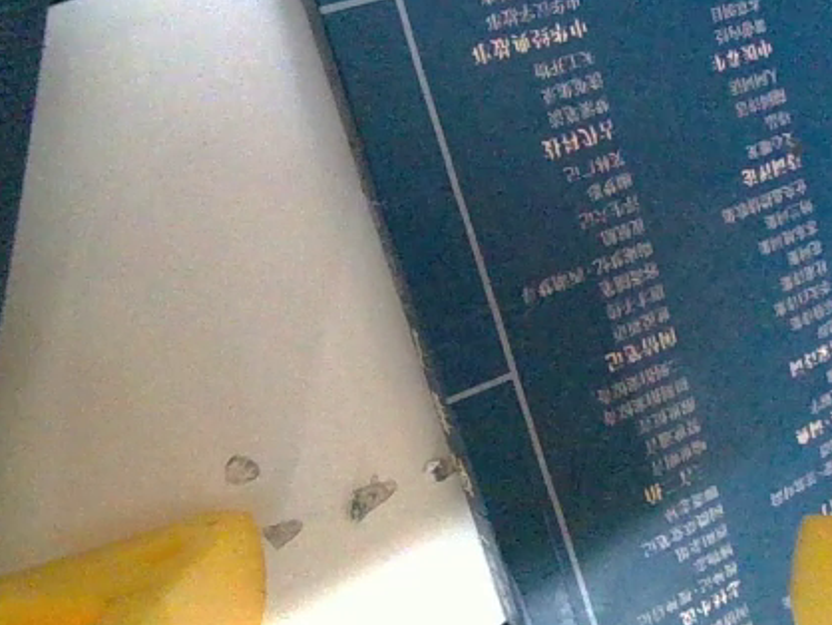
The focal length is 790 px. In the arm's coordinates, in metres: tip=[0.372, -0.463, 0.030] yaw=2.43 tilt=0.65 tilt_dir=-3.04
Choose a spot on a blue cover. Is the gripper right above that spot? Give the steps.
Blue cover: at (671, 40)
Spot straight below the gripper: (489, 527)
Gap right in the picture ~ 0.028 m
Gap up in the picture ~ 0.066 m
Picture right, in the arm's axes = (cos(yaw), sin(yaw)) = (cos(2.43), sin(2.43)) = (-0.757, 0.653)
Picture up, in the arm's axes = (-sin(yaw), cos(yaw)) = (-0.653, -0.757)
Move = gap right * picture right + gap up * picture up = 0.028 * (-0.757, 0.653) + 0.066 * (-0.653, -0.757) = (-0.064, -0.032) m
Goal = tip + move = (0.372, -0.463) + (-0.064, -0.032) = (0.308, -0.495) m
Distance to move = sqrt((-0.064)**2 + (-0.032)**2) = 0.072 m
Lined up (within 0.02 m)? 0.072 >= 0.02, so no
